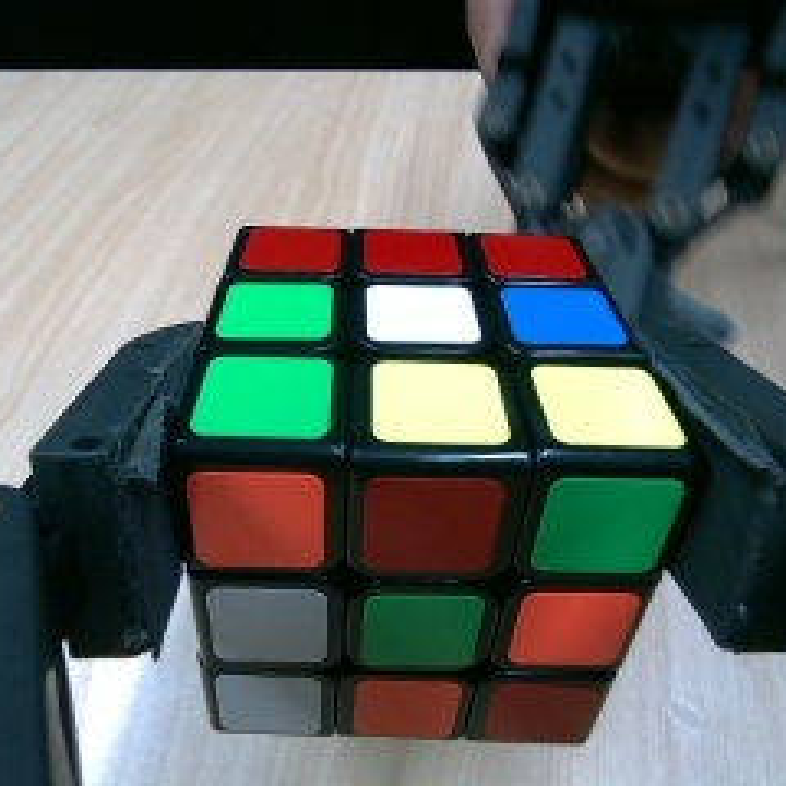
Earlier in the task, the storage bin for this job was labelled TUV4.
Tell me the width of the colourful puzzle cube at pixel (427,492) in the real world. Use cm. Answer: 5.8
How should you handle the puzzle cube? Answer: Hold it firmly but gently so its layers don't twist or slip.
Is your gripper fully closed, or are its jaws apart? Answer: Jaws apart, around the cube
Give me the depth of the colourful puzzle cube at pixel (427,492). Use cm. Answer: 7.9
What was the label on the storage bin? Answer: TUV4
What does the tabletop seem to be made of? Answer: It seems to be made of light wood or a wood-look laminate.
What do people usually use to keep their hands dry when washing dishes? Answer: Rubber gloves
